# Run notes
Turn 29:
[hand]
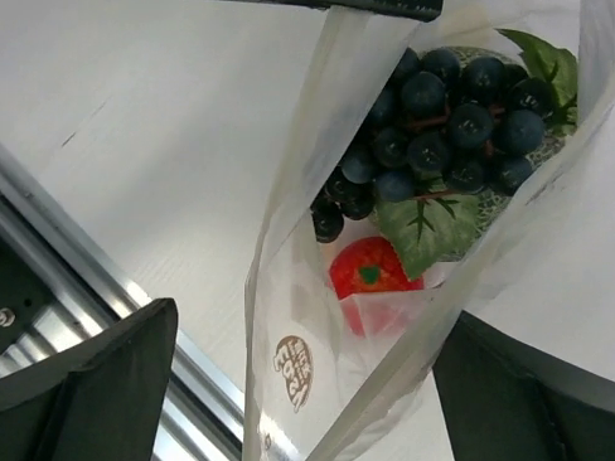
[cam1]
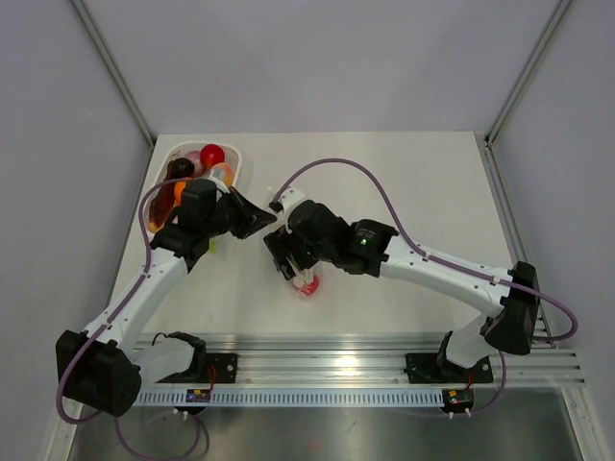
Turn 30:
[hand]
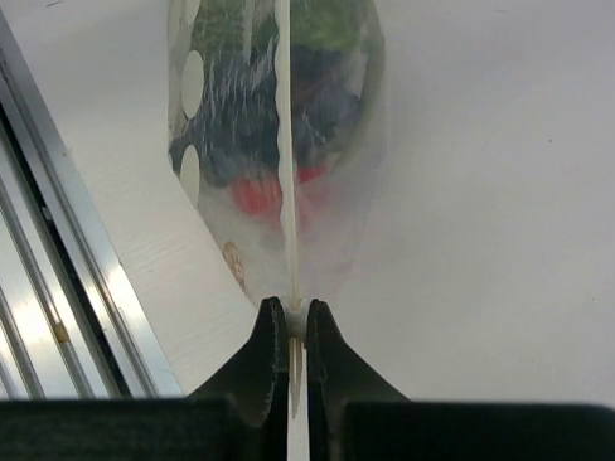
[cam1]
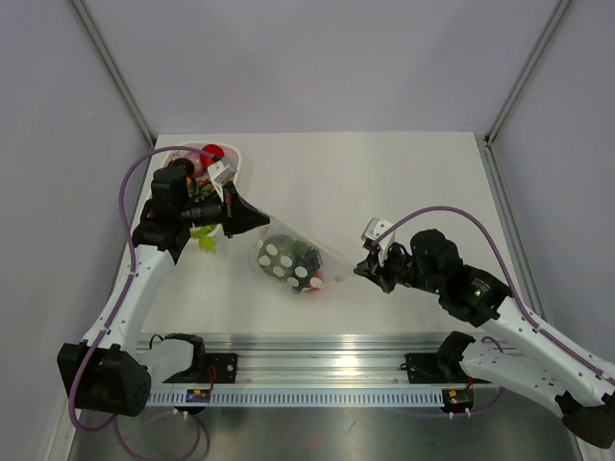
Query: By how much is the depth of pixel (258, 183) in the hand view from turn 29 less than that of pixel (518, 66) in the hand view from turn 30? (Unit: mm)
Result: 67
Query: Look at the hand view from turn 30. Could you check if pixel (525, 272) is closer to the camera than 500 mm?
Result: Yes
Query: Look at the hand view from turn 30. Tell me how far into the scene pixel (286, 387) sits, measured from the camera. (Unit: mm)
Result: 84
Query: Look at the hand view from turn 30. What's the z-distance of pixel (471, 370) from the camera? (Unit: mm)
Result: 356
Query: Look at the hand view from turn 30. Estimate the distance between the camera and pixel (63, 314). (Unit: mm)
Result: 353
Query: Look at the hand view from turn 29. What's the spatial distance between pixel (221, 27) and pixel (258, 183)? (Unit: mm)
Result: 120
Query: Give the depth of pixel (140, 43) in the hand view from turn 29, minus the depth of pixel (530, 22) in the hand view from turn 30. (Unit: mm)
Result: -70
